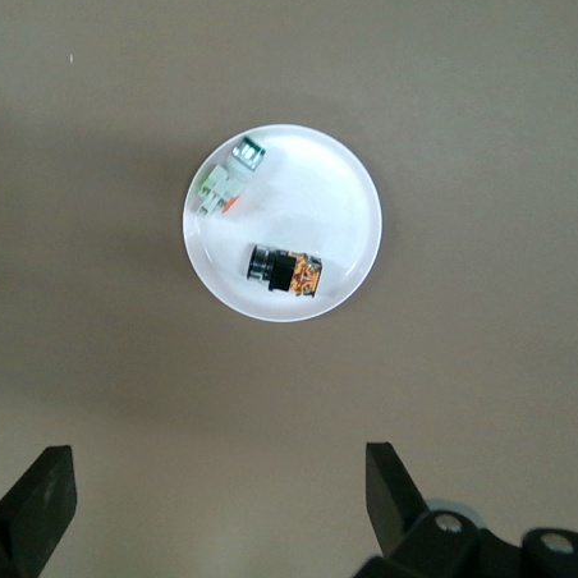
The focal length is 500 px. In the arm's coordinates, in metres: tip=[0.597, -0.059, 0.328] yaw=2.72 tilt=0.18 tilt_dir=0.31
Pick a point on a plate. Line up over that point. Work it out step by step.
Plate: pixel (310, 201)
Going straight down, the gripper lands at: (282, 259)
Error right in the picture ≈ 0.025 m
Error up in the picture ≈ 0.052 m
Picture right, in the arm's axes = (cos(yaw), sin(yaw)) = (cos(2.72), sin(2.72)) = (-0.912, 0.409)
Picture up, in the arm's axes = (-sin(yaw), cos(yaw)) = (-0.409, -0.912)
Move = error right × picture right + error up × picture up = 0.025 × (-0.912, 0.409) + 0.052 × (-0.409, -0.912) = (-0.044, -0.037) m
New position = tip + move = (0.597, -0.059) + (-0.044, -0.037) = (0.553, -0.096) m
Length of the move = √((-0.044)² + (-0.037)²) = 0.057 m
Lined up before moving (within 0.02 m)? 0.057 ≥ 0.02, so no
